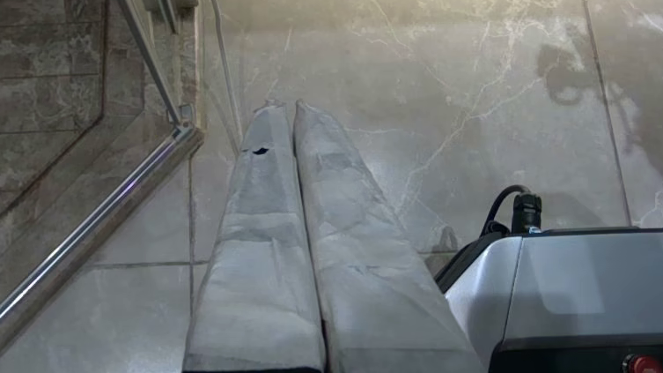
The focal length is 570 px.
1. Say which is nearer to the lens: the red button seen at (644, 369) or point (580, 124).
The red button seen at (644, 369)
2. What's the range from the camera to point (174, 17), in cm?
68.7 cm
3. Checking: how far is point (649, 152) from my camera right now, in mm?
830 mm
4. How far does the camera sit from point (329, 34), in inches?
31.3 in
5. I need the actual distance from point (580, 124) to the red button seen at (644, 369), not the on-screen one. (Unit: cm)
40.3 cm
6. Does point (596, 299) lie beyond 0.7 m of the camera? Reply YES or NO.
NO
